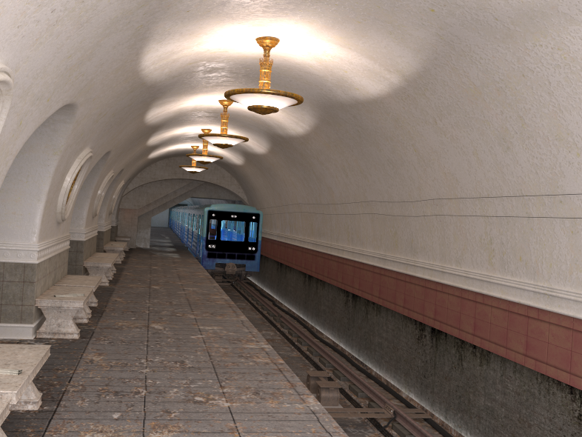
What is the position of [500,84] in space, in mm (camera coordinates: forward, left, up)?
(6547, -2074, 1334)

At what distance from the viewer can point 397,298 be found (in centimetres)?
1116

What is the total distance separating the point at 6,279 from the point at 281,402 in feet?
13.7

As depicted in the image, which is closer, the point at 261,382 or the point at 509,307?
the point at 261,382

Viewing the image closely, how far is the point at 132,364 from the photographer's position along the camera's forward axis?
739 cm

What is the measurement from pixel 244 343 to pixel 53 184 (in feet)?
11.0

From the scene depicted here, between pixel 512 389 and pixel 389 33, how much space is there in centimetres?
433

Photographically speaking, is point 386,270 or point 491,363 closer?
point 491,363

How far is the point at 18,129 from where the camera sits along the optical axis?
556 cm

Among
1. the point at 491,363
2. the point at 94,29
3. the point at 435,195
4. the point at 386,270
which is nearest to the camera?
the point at 94,29

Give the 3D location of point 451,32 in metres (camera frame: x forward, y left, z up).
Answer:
(6.37, -1.55, 1.80)

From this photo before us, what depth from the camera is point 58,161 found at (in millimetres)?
8203

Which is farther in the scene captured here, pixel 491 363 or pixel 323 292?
pixel 323 292

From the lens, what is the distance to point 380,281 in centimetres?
1206

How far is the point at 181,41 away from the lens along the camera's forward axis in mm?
7705

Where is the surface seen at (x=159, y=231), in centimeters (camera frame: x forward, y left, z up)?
(5128, 1031, -101)

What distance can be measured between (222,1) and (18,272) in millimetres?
4403

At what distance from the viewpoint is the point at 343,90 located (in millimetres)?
9701

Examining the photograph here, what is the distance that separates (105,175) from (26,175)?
7119 mm

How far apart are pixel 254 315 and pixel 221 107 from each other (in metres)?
7.27

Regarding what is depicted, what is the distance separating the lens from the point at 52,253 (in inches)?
380

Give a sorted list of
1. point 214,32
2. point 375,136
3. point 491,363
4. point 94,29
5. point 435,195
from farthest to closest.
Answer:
point 375,136, point 435,195, point 491,363, point 214,32, point 94,29

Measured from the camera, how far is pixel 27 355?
5345 millimetres
